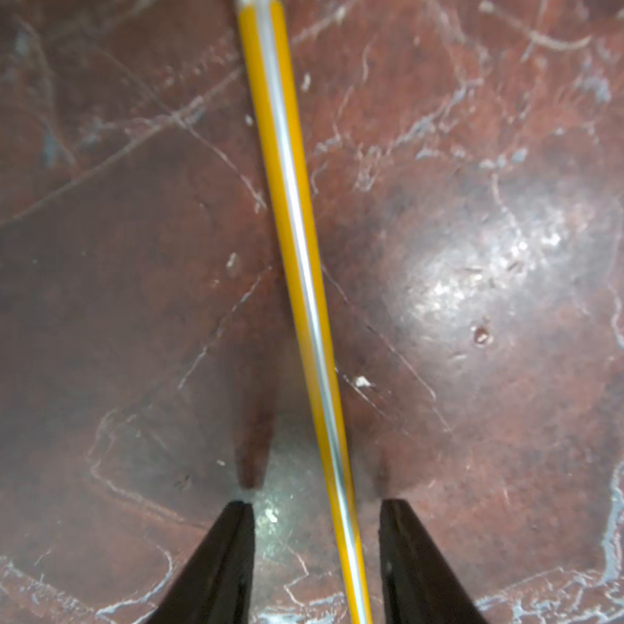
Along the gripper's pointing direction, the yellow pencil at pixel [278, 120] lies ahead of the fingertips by 8 mm.
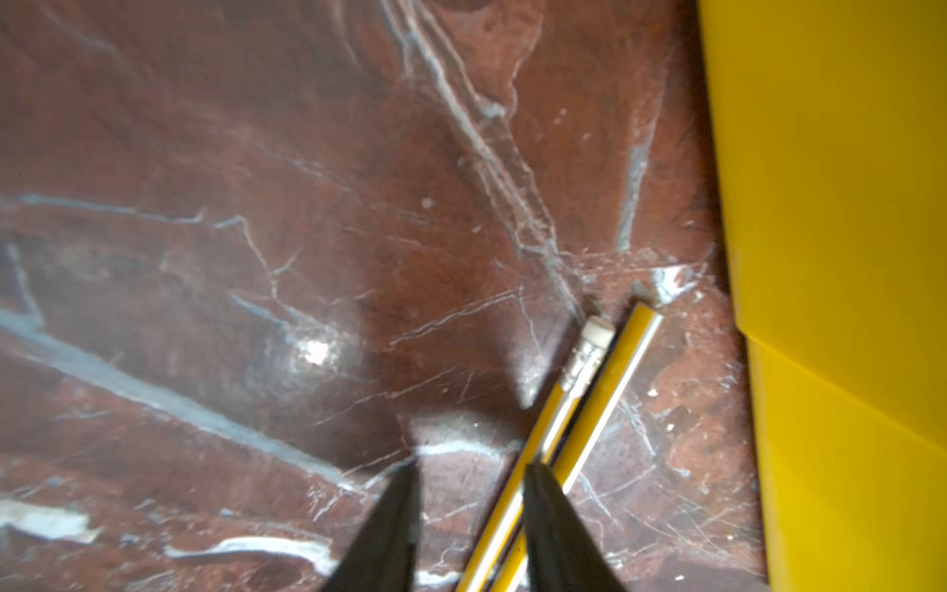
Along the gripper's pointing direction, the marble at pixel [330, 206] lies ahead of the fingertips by 10 mm.
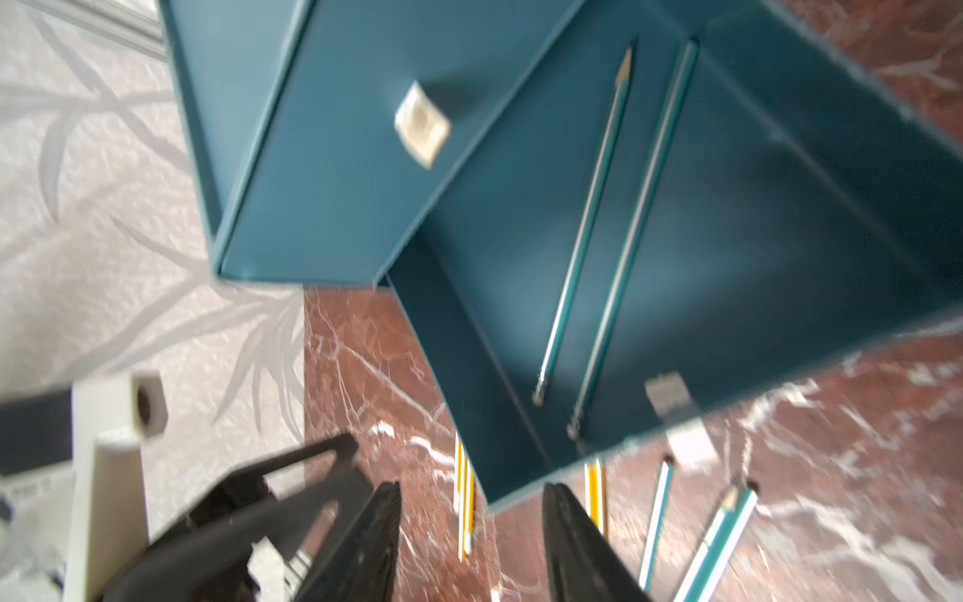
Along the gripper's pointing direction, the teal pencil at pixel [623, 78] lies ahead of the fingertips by 138 mm.
